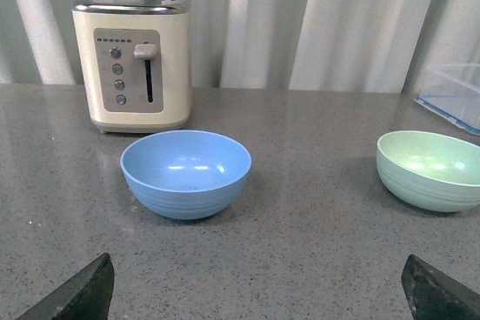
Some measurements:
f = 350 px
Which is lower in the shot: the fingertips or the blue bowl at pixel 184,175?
the fingertips
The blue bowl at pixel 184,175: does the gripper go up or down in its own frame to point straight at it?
down
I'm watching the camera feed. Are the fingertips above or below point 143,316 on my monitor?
above
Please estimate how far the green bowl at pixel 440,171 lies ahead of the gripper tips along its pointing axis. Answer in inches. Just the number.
12.4
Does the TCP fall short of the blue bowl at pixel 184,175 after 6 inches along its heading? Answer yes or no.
yes
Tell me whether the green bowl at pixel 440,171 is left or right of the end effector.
right
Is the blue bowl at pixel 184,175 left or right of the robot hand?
left
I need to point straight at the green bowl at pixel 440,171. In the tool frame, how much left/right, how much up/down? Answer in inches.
right by 10.6 / down by 4.9
